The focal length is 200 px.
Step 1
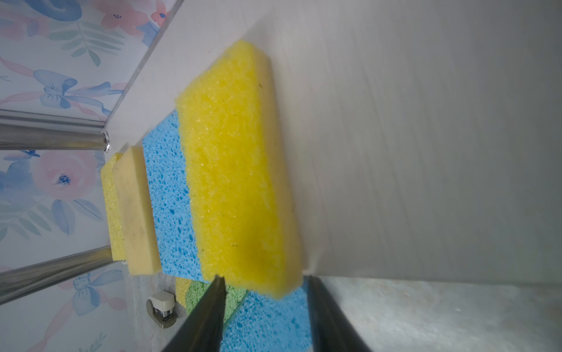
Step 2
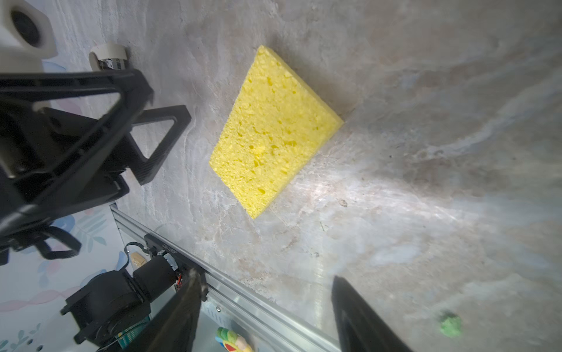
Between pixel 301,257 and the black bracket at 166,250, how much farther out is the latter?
About 19.3 cm.

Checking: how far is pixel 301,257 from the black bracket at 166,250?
About 31.0 cm.

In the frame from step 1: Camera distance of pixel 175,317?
About 33.4 cm.

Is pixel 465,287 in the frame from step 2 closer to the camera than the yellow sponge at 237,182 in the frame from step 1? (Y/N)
N.

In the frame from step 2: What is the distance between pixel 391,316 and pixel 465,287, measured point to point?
About 6.1 cm.

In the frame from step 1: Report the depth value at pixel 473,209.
About 6.4 cm.

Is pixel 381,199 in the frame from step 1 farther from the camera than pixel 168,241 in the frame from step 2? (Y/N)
N.

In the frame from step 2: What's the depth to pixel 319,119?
About 13.0 cm.

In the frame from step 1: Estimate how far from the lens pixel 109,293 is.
About 53.4 cm.

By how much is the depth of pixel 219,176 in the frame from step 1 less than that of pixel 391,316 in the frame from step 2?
5.3 cm.

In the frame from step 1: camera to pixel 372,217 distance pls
About 8.2 cm.

